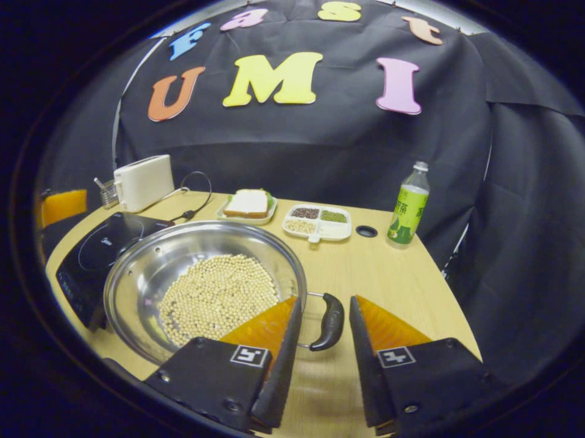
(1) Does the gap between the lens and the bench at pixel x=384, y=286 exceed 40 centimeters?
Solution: Nope
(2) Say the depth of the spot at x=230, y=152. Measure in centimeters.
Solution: 69.0 centimeters
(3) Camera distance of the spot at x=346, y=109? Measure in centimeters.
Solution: 56.1 centimeters
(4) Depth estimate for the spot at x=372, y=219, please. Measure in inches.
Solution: 20.8 inches
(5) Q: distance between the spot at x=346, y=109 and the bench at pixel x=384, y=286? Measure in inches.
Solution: 24.6 inches
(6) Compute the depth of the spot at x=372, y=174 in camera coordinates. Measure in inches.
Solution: 25.4 inches
